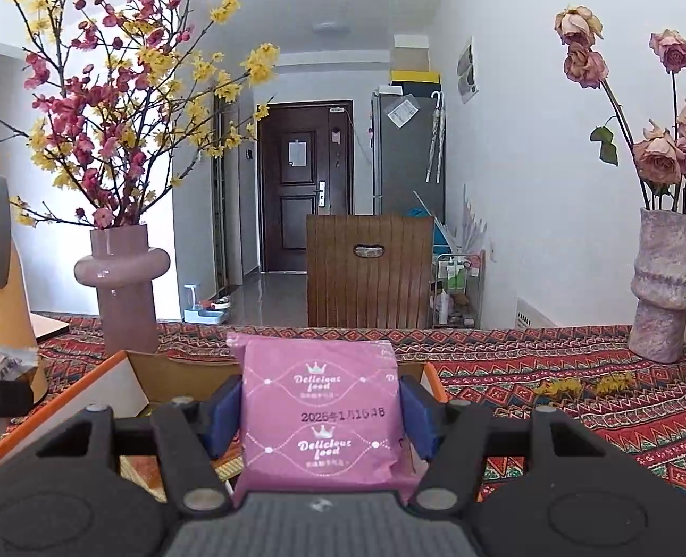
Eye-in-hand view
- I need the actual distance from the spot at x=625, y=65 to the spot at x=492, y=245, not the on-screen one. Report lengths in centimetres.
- 124.6 centimetres
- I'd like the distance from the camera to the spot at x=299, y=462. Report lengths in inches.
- 4.3 inches
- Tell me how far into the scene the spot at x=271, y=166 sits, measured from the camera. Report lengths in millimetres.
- 4630 millimetres
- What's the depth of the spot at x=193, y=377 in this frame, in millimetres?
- 383 millimetres
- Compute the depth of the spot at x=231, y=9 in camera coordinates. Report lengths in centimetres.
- 48.1 centimetres
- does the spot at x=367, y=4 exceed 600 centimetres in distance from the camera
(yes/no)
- no
